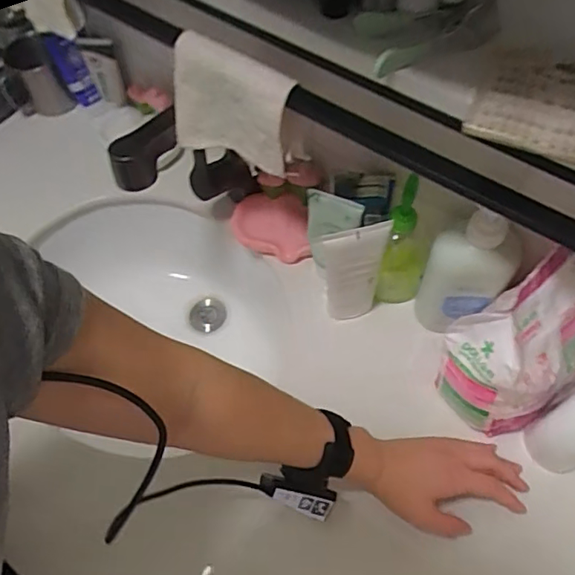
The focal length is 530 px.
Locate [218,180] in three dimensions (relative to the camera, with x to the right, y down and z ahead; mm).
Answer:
(-94, -146, 726)

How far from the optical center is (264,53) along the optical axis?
1.473ft

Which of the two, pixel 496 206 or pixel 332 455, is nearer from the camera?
pixel 496 206

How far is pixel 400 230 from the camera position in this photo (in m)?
0.599

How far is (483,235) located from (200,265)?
494mm

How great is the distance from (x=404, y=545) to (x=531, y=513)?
14.0cm

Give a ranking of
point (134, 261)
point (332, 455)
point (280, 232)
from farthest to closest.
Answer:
point (134, 261), point (280, 232), point (332, 455)

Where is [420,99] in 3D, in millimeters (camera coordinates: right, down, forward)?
(83, -118, 334)

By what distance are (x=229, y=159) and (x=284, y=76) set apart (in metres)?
0.231

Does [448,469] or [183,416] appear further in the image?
[448,469]

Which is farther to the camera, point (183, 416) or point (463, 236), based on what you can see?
point (463, 236)

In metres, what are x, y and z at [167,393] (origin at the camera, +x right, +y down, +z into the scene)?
(-0.086, 0.076, 0.383)

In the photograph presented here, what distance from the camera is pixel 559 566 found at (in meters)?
0.545

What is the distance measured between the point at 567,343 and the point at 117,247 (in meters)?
0.703

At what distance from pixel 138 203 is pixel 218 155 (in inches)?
9.06

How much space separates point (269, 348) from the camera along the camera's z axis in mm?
930

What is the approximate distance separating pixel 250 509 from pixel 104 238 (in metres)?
0.553

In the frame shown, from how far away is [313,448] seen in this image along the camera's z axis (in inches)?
18.45

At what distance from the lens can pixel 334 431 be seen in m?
0.491

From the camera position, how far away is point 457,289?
56.3 cm

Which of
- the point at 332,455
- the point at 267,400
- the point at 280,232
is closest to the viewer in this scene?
the point at 267,400

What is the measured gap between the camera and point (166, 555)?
0.560m

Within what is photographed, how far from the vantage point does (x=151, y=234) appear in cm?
87.0
